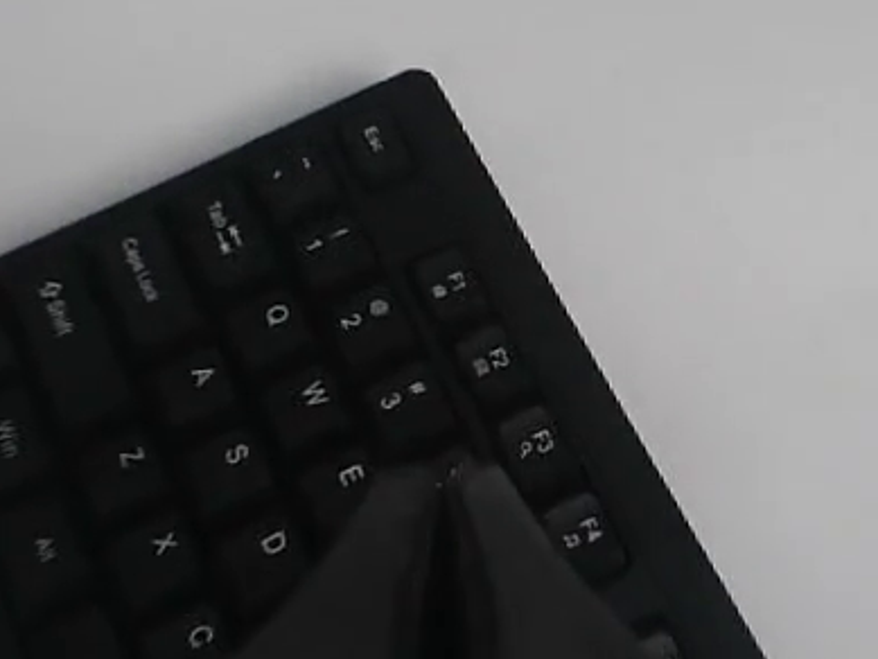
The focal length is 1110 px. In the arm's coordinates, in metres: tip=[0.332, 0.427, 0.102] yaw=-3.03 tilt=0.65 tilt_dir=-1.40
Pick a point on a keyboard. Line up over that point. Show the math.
Keyboard: pixel (138, 416)
Going straight down, the gripper lands at: (442, 616)
Error right in the image ≈ -0.062 m
Error up in the image ≈ 0.037 m
Image right, in the arm's axes = (cos(yaw), sin(yaw)) = (cos(-3.03), sin(-3.03)) = (-0.994, -0.111)
Image up, in the arm's axes = (-sin(yaw), cos(yaw)) = (0.111, -0.994)
Move = error right × image right + error up × image up = -0.062 × (-0.994, -0.111) + 0.037 × (0.111, -0.994) = (0.066, -0.030) m
Goal = tip + move = (0.332, 0.427) + (0.066, -0.030) = (0.398, 0.397) m
Distance to move = √(0.066² + (-0.030)²) = 0.072 m
Already lined up (within 0.02 m)? 0.072 ≥ 0.02, so no
